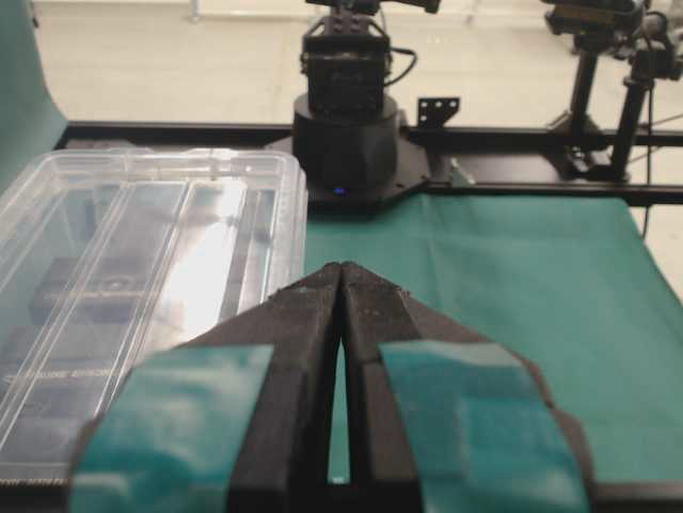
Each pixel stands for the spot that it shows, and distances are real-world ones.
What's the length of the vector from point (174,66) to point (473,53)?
152.4 cm.
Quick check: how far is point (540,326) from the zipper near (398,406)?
I don't see the zipper anywhere in the frame.
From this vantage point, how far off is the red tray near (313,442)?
I can't find the red tray in this picture.
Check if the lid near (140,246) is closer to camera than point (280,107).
Yes.
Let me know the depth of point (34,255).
44.3 cm.
